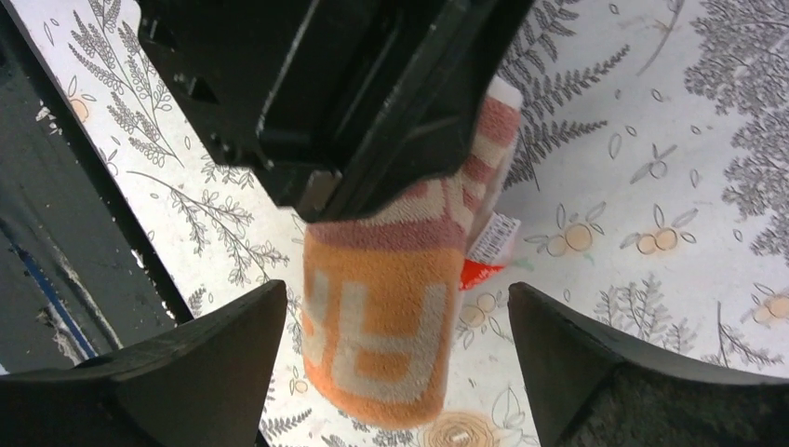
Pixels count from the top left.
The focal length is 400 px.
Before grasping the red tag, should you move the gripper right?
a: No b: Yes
b: Yes
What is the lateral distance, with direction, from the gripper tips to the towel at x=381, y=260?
0.4 cm to the left
